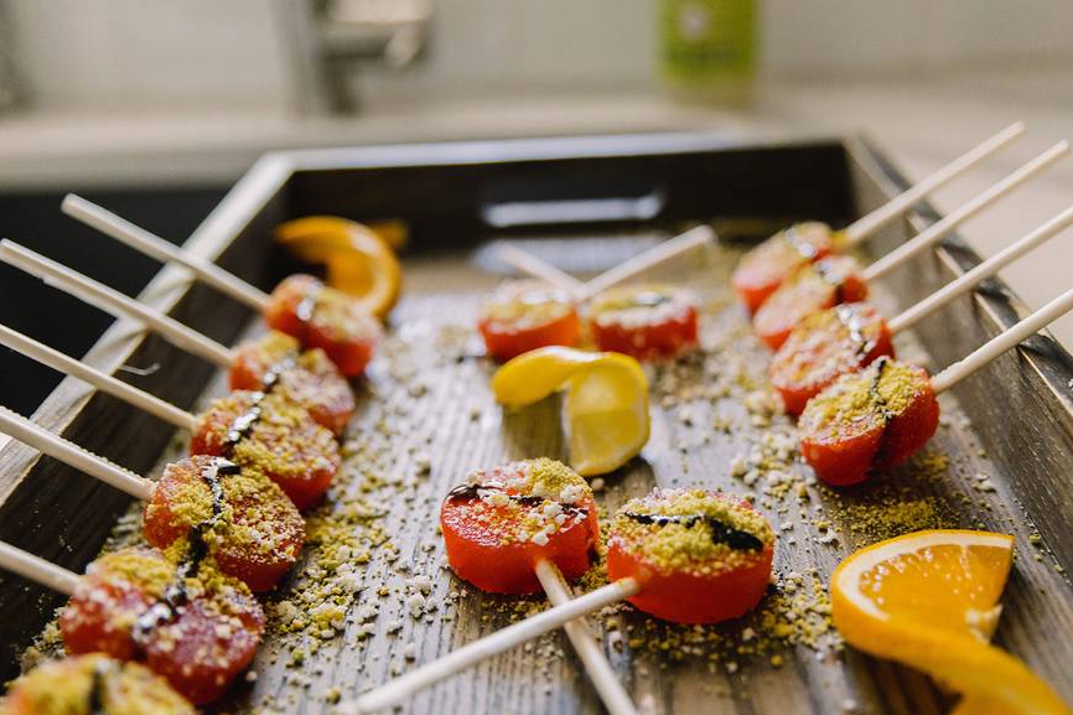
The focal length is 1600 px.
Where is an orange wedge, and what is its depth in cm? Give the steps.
Location: (347, 258)
Edge pixels: (290, 221), (399, 290)
Apparent size = sqrt((399 - 290)^2 + (290 - 221)^2) = 129 px
True size: about 4.7 cm
Distance = focal length * true size / apparent size = 1600 * 4.7 / 129 = 58.3 cm
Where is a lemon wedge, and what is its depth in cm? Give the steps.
Location: (586, 403)
Edge pixels: (512, 358), (648, 439)
Apparent size = sqrt((648 - 512)^2 + (439 - 358)^2) = 158 px
True size: about 4.6 cm
Distance = focal length * true size / apparent size = 1600 * 4.6 / 158 = 46.6 cm
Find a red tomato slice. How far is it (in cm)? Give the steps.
Location: (161, 625)
Edge pixels: (72, 595), (255, 647)
Apparent size = sqrt((255 - 72)^2 + (647 - 595)^2) = 190 px
True size: about 4.5 cm
Distance = focal length * true size / apparent size = 1600 * 4.5 / 190 = 37.9 cm
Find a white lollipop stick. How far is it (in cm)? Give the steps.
Location: (494, 646)
Edge pixels: (358, 708), (636, 581)
Apparent size = sqrt((636 - 358)^2 + (708 - 581)^2) = 306 px
True size: about 7.1 cm
Distance = focal length * true size / apparent size = 1600 * 7.1 / 306 = 37.1 cm
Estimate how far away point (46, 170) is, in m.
0.707
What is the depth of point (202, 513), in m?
0.404
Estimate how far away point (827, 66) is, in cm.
77.9
